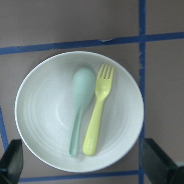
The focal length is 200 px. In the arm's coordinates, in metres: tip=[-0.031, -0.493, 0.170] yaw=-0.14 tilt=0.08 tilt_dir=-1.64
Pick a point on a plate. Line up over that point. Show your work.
Plate: at (45, 117)
Spot straight below the gripper: (76, 92)
Gap right in the image ≈ -0.053 m
Gap up in the image ≈ -0.047 m
Image right, in the arm's axes = (cos(yaw), sin(yaw)) = (cos(-0.14), sin(-0.14)) = (0.990, -0.140)
Image up, in the arm's axes = (-sin(yaw), cos(yaw)) = (0.140, 0.990)
Move = gap right × image right + gap up × image up = -0.053 × (0.990, -0.140) + (-0.047) × (0.140, 0.990) = (-0.059, -0.039) m
Goal = tip + move = (-0.031, -0.493) + (-0.059, -0.039) = (-0.090, -0.532) m
Distance to move = √((-0.059)² + (-0.039)²) = 0.071 m
Lined up before moving (within 0.02 m)? 0.071 ≥ 0.02, so no
